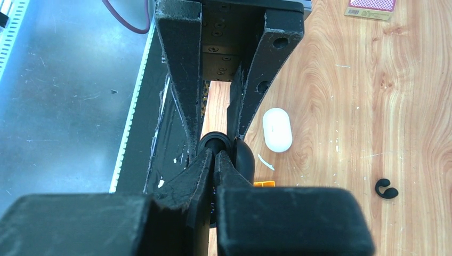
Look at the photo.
(1) From the camera's view, the black earbud at <389, 194> is on which side of the white oval pebble: left or right?
a: right b: left
Solution: a
(2) If you were aiming the camera, would you swing it right or left to put the black earbud at <389, 194> dead centre?
a: right b: left
Solution: a
(3) If you slide a card upward over the picture from the bottom, which of the white oval pebble or the black earbud at <389, 194> disappears sooner?
a: the white oval pebble b: the black earbud
Solution: b
(4) If you crop this photo a little at a time from the top edge, which of the black earbud at <389, 194> or the white oval pebble gets cut off first?
a: the white oval pebble b: the black earbud
Solution: a
